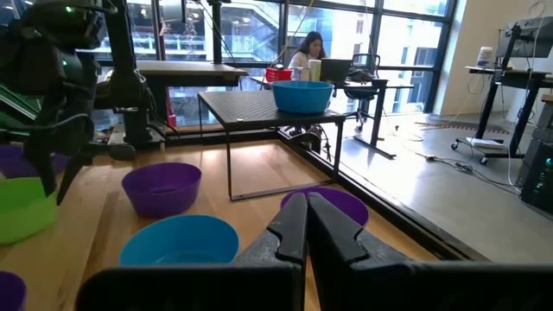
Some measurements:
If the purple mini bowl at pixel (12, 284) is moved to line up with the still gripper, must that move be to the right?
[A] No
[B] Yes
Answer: B
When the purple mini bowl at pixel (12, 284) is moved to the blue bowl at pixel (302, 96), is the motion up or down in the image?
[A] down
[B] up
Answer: B
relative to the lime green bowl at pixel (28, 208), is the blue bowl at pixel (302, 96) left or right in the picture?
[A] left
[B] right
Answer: B
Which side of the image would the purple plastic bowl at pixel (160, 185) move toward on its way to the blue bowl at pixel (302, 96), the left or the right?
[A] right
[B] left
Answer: A
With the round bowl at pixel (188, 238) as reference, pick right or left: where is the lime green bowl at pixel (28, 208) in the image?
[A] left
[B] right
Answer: A
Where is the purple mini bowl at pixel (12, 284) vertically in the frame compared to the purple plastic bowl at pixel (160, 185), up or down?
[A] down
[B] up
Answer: A
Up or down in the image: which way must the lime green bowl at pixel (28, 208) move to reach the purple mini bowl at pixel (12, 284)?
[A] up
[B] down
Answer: B
